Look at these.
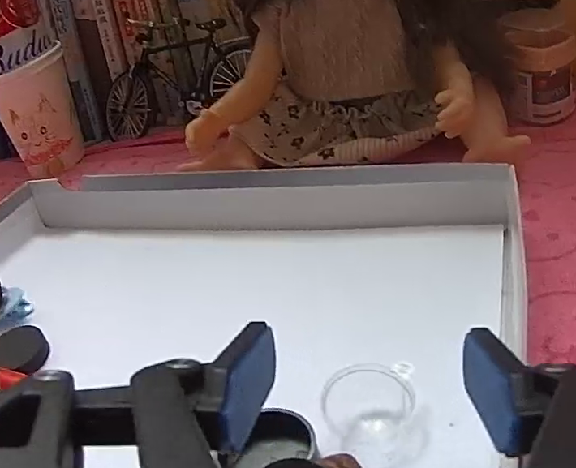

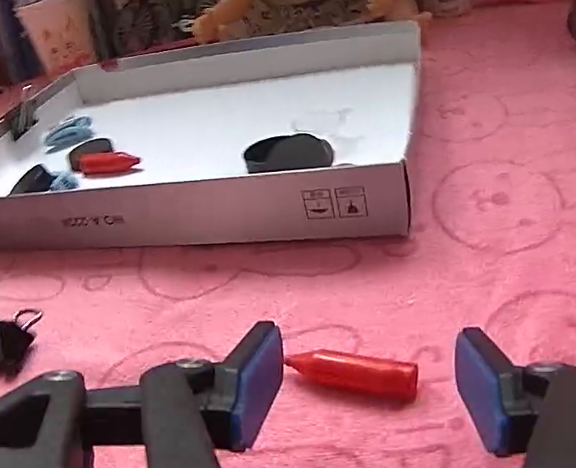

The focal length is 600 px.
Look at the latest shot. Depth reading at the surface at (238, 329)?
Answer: 23.3 cm.
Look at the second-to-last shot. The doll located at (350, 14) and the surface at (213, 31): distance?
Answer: 16.5 cm.
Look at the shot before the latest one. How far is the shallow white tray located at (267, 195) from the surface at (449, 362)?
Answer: 13.8 cm.
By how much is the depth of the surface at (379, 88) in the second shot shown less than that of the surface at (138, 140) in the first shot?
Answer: 9.2 cm.
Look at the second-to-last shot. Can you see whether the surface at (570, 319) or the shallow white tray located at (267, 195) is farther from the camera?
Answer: The shallow white tray located at (267, 195).
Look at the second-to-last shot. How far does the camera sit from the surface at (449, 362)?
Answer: 21.5 cm.
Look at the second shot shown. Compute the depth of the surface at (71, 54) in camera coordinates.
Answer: 59.1 cm.
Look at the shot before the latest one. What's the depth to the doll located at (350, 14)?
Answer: 35.3 cm.
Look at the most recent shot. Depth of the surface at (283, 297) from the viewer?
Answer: 24.3 cm.
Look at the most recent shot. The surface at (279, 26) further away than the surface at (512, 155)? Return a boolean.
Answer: True
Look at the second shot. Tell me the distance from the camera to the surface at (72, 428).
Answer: 7.7 cm.
